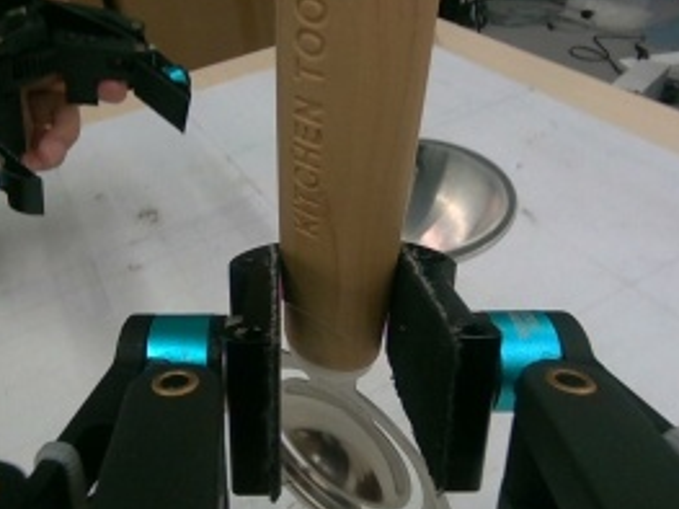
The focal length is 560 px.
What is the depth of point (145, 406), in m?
0.063
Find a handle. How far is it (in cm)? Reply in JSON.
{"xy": [357, 6], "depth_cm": 7.4}
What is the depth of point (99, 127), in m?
0.517
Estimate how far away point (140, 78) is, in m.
0.306
